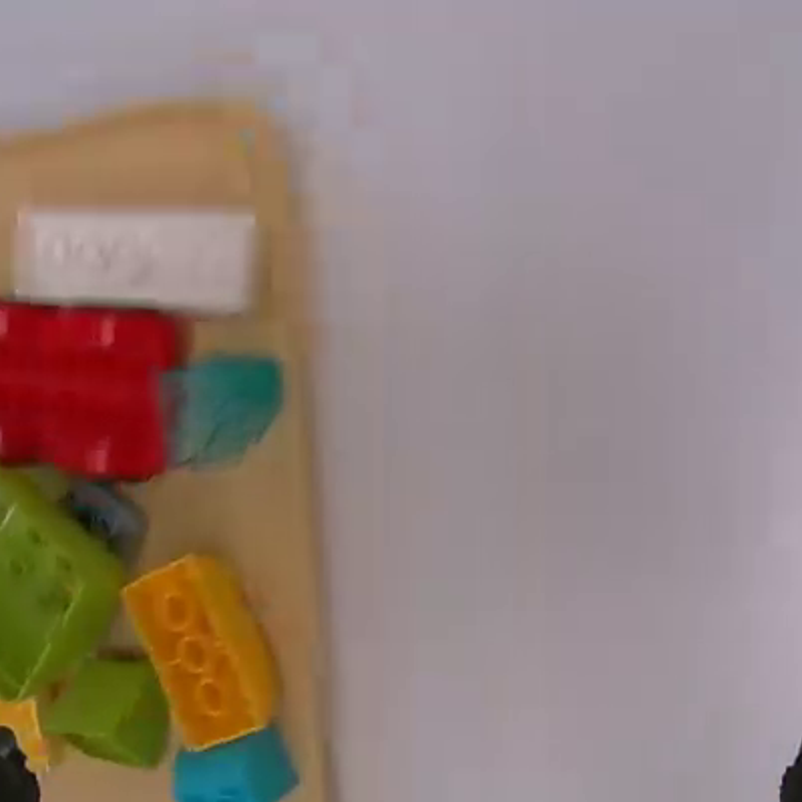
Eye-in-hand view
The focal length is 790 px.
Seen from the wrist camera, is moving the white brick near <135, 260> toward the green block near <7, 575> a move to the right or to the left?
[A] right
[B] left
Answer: [B] left
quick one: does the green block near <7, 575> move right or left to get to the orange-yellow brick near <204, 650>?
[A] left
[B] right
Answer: [B] right
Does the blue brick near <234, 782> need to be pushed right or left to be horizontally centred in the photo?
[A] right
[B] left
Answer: [A] right
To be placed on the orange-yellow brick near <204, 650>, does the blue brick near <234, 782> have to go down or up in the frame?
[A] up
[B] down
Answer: [A] up
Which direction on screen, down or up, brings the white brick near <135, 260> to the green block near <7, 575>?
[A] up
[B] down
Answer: [B] down
